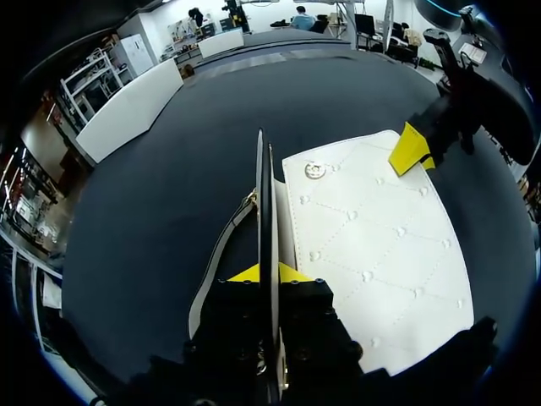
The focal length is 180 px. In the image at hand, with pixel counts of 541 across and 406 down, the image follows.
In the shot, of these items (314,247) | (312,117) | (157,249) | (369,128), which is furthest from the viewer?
(312,117)

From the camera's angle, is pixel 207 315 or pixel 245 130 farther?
pixel 245 130

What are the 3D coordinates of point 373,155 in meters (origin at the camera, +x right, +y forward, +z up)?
(0.100, 0.148, 0.045)

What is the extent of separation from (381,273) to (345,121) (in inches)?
9.93

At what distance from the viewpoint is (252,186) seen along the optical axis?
0.22 metres

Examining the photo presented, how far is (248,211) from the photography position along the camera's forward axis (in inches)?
7.79

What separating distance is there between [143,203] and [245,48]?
47.04 inches

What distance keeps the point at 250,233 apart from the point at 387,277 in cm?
13.9

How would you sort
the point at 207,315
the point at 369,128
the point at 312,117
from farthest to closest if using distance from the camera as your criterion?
the point at 312,117 > the point at 369,128 > the point at 207,315

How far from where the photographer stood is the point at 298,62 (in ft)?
1.59

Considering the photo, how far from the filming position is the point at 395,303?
0.09 metres

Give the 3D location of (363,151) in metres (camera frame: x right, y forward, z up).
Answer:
(0.091, 0.154, 0.049)

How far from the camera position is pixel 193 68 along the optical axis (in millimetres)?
847

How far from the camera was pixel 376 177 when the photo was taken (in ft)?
0.46

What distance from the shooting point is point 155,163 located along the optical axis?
0.30 m

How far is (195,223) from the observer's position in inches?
8.16

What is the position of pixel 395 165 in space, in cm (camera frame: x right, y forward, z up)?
(11.2, 13.0, 3.3)

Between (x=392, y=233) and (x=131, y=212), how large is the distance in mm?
358

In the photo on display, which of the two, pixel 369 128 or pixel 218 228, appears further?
pixel 369 128

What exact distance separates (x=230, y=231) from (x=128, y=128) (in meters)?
0.47

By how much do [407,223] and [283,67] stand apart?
0.58 metres

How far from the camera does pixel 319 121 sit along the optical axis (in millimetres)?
271

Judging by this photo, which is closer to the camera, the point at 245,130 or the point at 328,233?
the point at 328,233
